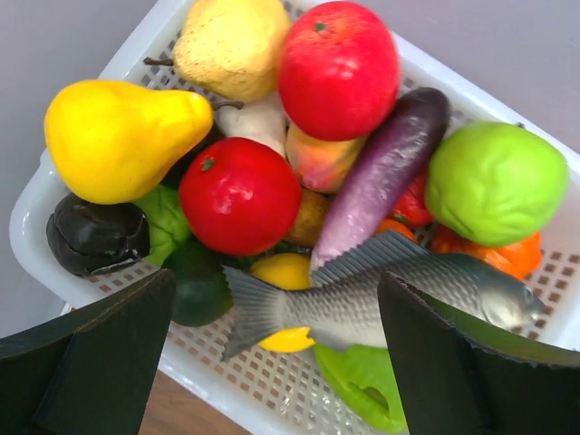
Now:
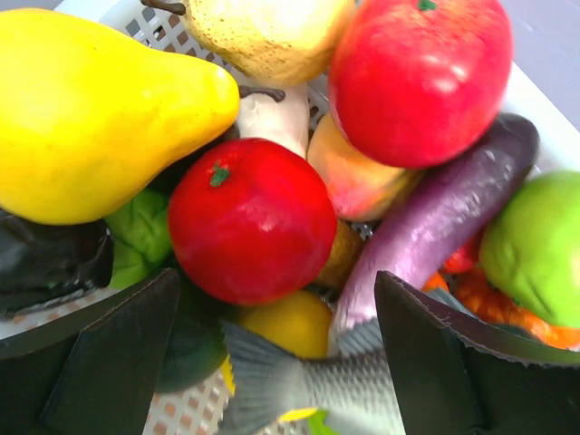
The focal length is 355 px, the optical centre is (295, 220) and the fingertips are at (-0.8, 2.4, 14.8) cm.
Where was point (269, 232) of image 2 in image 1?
[244, 198]
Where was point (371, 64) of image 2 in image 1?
[289, 72]
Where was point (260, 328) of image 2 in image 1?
[259, 274]
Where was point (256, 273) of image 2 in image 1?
[240, 227]
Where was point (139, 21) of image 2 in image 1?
[149, 75]
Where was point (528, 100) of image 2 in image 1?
[437, 75]
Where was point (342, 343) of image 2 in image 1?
[315, 277]
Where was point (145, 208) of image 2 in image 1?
[169, 201]
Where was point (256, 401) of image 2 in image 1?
[254, 321]
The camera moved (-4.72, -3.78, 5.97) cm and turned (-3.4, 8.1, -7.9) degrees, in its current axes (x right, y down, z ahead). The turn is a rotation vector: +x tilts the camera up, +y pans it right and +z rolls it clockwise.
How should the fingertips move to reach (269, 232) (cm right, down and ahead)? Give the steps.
In image 1: (244, 198)
Lens distortion: small
With the camera's turn undone = (244, 198) rotated by (3.4, -8.1, 7.9) degrees = (196, 165)
Shift in x = 196 - 269 = -73 px
Pixels from centre = 196 - 295 = -99 px
Depth = (focal length × move right - pixels from centre × move ahead) / shift = (355 × (-4.72) - (-99) × 5.97) / (-73) = (-1675.6 - (-591.03)) / (-73) = -1084.57 / (-73) = 14.9 cm
Right of the camera = (x - centre x) × depth / focal length = (269 - 295) × 14.9 / 355 = -1.1 cm
Down from the camera = (y - centre y) × depth / focal length = (232 - 220) × 14.9 / 355 = 0.5 cm
Offset = (right, down, depth) - fingertips = (-1.1, 0.5, 14.9) - (-0.8, 2.4, 14.8) = (-0.3, -1.9, 0.1) cm
Between the fingers? maybe
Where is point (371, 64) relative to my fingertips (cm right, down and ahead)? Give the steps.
In image 1: (289, 72)
Lens distortion: small
With the camera's turn undone = (289, 72) rotated by (3.4, -8.1, 7.9) degrees = (260, 42)
Shift in x = 260 - 371 = -111 px
Pixels from centre = 260 - 295 = -35 px
Depth = (focal length × move right - pixels from centre × move ahead) / shift = (355 × (-4.72) - (-35) × 5.97) / (-111) = (-1675.6 - (-208.95)) / (-111) = -1466.65 / (-111) = 13.2 cm
Right of the camera = (x - centre x) × depth / focal length = (371 - 295) × 13.2 / 355 = 2.8 cm
Down from the camera = (y - centre y) × depth / focal length = (64 - 220) × 13.2 / 355 = -5.8 cm
Offset = (right, down, depth) - fingertips = (2.8, -5.8, 13.2) - (-0.8, 2.4, 14.8) = (3.6, -8.2, -1.6) cm
Between the fingers? no
